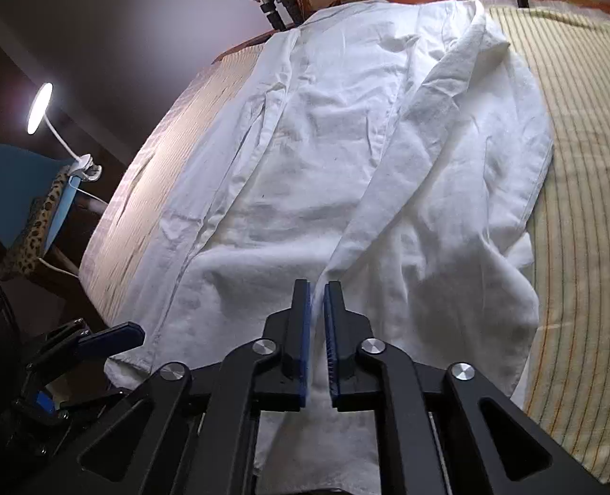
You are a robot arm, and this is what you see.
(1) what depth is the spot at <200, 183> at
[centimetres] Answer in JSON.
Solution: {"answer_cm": 28.6}
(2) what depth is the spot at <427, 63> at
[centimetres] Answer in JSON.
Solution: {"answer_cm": 21.1}
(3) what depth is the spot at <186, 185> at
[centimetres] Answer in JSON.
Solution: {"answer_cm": 30.2}
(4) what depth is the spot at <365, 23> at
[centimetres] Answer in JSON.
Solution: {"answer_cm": 30.5}
